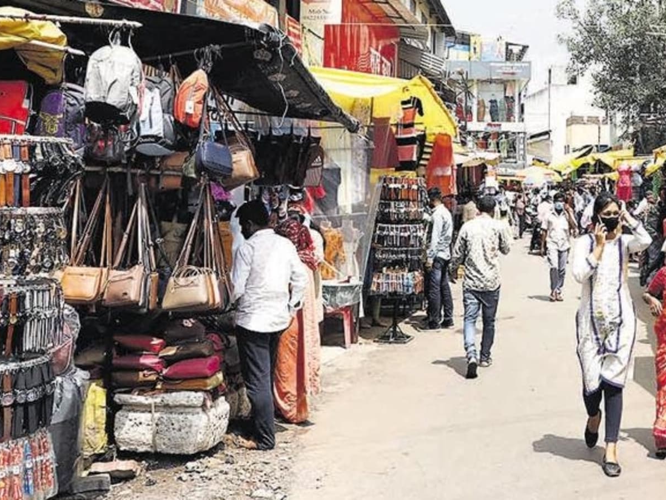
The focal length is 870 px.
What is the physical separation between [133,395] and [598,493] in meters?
3.04

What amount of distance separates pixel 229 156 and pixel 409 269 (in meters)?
6.15

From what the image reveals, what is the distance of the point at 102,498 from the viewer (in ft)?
17.1

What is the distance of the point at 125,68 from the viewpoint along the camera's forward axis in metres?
4.51

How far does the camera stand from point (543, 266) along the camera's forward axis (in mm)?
21731

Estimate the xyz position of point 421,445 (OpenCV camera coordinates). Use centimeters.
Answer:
(66, 146, 650)

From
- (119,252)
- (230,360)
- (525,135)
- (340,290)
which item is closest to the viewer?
(119,252)

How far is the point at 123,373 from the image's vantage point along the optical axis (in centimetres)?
581

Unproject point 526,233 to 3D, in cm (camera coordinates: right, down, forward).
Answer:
(801, -68, 3587)

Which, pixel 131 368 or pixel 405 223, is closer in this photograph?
pixel 131 368

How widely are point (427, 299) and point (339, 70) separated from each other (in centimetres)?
347

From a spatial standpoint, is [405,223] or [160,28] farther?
[405,223]

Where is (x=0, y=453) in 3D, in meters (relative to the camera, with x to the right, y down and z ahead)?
(-1.49, 0.91, 3.93)

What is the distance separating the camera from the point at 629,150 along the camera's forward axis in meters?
33.9

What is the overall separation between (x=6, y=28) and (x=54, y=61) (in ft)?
1.90

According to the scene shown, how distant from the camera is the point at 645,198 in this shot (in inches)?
821

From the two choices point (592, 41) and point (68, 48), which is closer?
point (68, 48)

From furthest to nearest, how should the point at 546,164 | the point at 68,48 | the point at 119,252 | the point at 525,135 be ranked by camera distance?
the point at 525,135, the point at 546,164, the point at 119,252, the point at 68,48

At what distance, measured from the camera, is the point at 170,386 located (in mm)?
5784

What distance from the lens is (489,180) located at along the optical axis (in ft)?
97.2

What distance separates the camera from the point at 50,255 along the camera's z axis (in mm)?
4103

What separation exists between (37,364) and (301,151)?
4216mm

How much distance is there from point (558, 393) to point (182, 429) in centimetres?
396
